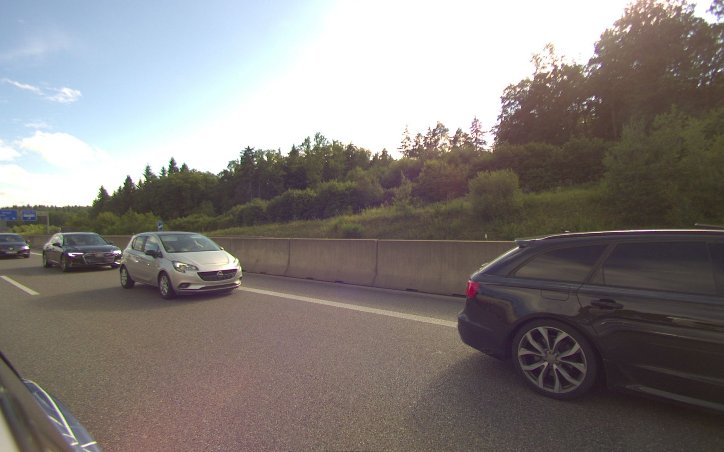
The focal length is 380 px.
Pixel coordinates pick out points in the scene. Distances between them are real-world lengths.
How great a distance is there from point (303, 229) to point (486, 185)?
22.4 m

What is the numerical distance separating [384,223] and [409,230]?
3606 mm

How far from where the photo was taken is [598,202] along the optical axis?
89.4 ft

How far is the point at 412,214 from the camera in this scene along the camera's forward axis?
36.3m

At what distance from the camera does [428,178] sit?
44.1m

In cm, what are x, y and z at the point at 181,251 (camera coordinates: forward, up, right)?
(865, -59, -401)

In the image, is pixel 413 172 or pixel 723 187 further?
pixel 413 172

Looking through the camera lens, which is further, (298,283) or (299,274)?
(299,274)

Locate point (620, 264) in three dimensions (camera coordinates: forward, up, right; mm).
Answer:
(3119, -322, 2189)

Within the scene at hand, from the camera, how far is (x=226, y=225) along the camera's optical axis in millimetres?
70063

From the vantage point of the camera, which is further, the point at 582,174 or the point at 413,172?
the point at 413,172

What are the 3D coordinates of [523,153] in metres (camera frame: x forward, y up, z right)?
(37.33, 6.87, 16.59)

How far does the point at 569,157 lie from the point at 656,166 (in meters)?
11.6

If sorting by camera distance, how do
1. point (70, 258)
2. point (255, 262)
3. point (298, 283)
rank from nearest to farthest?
point (298, 283)
point (255, 262)
point (70, 258)

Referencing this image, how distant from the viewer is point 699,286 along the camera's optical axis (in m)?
2.69

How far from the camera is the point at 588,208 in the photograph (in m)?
27.0

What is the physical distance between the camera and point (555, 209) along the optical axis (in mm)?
28345

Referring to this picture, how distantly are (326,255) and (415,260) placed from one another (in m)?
2.95

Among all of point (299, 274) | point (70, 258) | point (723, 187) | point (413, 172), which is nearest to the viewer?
point (299, 274)

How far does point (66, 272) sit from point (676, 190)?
1249 inches

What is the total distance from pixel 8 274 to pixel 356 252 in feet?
44.4

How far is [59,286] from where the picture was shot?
10434 mm

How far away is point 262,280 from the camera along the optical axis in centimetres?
1103
